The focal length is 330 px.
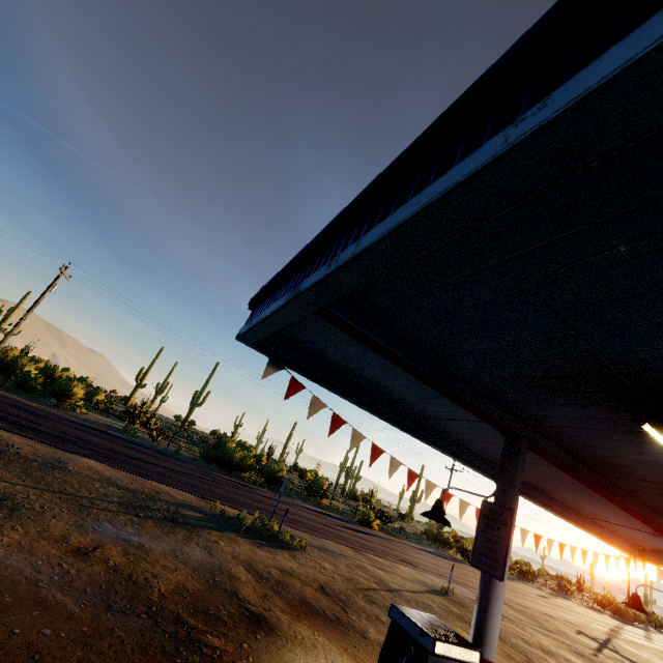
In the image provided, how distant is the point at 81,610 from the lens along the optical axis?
13.8 feet

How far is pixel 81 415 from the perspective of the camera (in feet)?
65.2

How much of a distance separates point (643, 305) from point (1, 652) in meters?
6.25

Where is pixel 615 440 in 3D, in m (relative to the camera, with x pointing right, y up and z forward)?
(3.45, -1.33, 4.03)

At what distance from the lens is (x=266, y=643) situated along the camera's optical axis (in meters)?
5.16

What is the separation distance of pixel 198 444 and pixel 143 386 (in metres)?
22.4

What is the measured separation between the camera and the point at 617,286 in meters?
2.07

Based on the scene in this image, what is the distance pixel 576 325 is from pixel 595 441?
9.09 feet

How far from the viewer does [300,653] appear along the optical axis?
17.3 ft

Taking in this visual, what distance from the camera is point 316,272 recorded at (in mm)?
3021

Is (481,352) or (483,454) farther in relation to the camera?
(483,454)

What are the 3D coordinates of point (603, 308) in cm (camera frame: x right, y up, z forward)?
(186, 16, 227)

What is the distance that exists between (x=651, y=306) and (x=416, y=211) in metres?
1.67

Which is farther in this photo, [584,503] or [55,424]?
[55,424]

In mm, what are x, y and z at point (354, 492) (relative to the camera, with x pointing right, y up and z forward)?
(3469, -23978, 49344)

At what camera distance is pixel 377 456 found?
20.1 feet

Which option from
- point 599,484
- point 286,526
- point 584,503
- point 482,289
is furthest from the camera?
point 286,526

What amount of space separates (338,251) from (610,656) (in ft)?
78.2

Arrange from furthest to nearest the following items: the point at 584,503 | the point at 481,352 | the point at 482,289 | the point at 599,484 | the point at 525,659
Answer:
the point at 525,659 > the point at 584,503 > the point at 599,484 > the point at 481,352 > the point at 482,289

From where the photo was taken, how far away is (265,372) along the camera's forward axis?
5371 millimetres

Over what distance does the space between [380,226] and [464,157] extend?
0.63 meters

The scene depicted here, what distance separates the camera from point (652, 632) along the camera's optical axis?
41.4 meters

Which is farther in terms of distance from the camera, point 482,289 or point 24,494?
point 24,494
